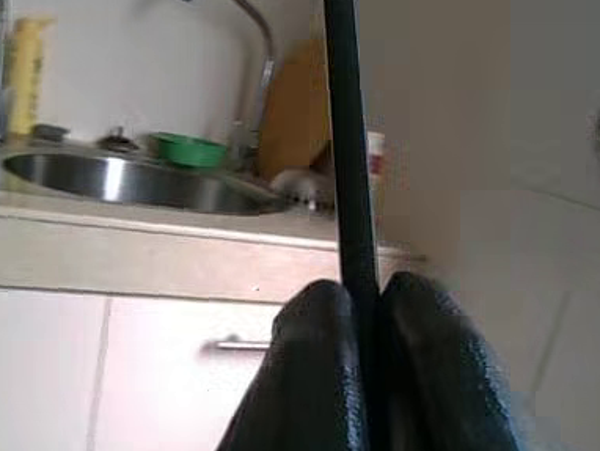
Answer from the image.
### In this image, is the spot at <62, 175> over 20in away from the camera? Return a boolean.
true

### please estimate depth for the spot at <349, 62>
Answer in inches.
4.1in

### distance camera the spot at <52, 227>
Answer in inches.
25.3in

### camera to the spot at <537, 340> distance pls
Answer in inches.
25.3in

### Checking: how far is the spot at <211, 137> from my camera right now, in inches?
49.4in

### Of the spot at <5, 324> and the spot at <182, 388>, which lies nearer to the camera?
the spot at <5, 324>

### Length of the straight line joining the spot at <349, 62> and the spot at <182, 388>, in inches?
27.3in

